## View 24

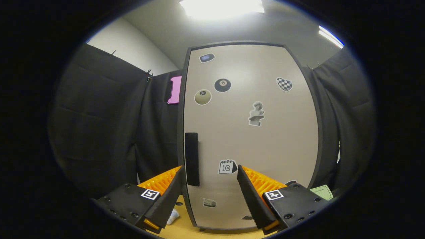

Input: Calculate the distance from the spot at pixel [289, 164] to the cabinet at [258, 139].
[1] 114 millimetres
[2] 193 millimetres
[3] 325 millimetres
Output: [1] 114 millimetres
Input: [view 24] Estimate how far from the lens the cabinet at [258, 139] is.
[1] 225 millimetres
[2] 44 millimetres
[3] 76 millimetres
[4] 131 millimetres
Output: [1] 225 millimetres
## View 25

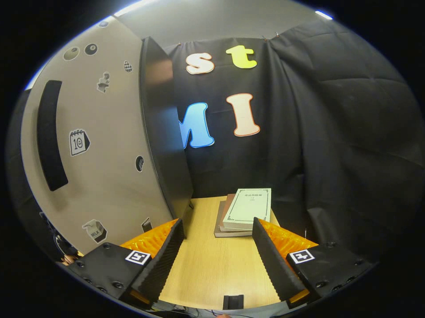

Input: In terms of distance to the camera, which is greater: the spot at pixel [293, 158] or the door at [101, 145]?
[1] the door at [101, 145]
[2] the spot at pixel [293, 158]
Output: [2] the spot at pixel [293, 158]
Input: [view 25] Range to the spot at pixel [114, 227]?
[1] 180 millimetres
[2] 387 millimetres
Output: [1] 180 millimetres
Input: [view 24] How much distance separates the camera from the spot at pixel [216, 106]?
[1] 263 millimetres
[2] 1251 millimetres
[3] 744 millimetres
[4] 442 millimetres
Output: [1] 263 millimetres
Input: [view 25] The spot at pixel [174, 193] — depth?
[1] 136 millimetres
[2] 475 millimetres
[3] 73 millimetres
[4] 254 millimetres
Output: [2] 475 millimetres
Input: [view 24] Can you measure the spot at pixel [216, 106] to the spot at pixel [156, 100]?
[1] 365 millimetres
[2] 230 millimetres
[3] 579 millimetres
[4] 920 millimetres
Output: [4] 920 millimetres
